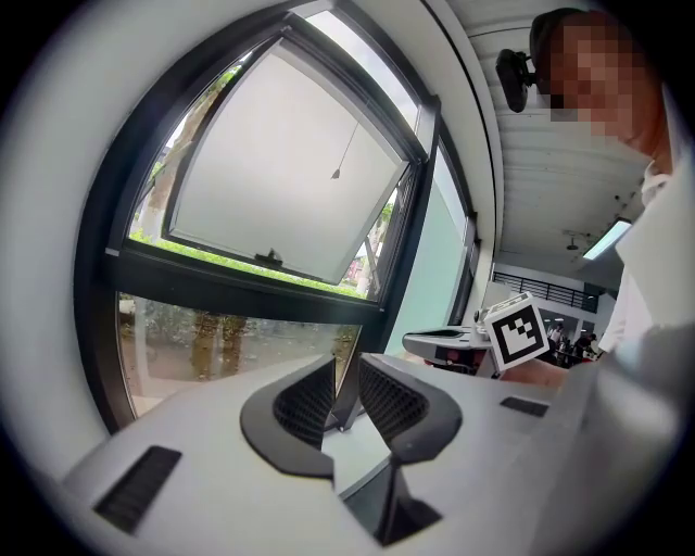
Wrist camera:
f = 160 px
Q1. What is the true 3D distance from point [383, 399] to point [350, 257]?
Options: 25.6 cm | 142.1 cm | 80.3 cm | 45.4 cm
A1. 80.3 cm

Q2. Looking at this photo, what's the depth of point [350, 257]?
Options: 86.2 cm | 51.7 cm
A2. 86.2 cm

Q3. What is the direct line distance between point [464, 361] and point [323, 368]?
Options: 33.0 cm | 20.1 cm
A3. 20.1 cm

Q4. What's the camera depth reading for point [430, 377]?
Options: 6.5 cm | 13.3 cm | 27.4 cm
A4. 6.5 cm

